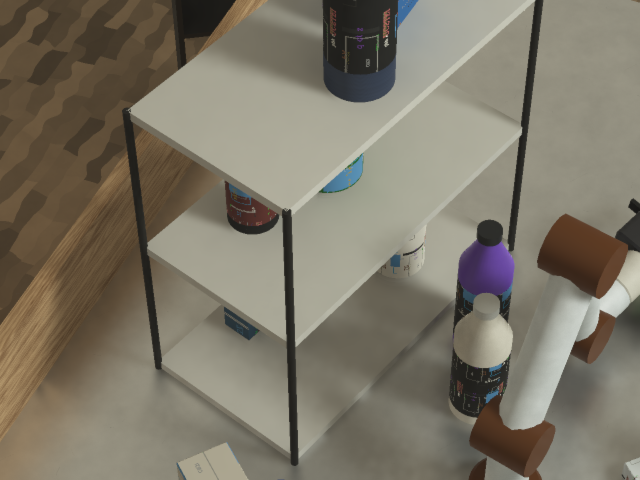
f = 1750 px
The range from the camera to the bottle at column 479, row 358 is 1.99 meters.
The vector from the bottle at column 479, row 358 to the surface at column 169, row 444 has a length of 0.38 meters.
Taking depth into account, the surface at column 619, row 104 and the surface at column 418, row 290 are 0.45 meters apart.
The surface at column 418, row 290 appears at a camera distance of 2.21 meters.
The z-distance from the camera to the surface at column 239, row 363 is 2.14 meters.
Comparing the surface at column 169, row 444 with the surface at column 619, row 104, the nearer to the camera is the surface at column 169, row 444.
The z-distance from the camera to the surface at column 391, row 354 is 2.14 meters.
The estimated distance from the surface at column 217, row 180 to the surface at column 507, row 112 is 0.42 meters.
